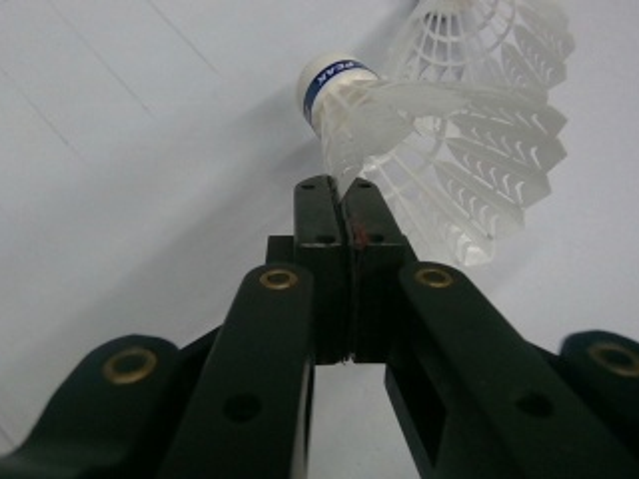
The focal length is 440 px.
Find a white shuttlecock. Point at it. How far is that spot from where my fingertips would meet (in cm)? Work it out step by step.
Where the fingertips would meet: pixel (329, 221), depth ~ 10.8 cm
White shuttlecock: pixel (472, 178), depth ~ 13.9 cm
Ahead = object depth - fingertip depth = 13.9 - 10.8 = 3.1 cm
Right of the fingertips ~ 4.7 cm
Down from the fingertips ~ -1.5 cm
Straight-line distance = sqrt(ahead**2 + right**2 + down**2) = sqrt(3.1**2 + 4.7**2 + (-1.5)**2) = 5.8 cm
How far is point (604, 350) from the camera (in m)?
0.06
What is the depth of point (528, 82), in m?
0.17
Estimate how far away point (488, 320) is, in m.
0.07
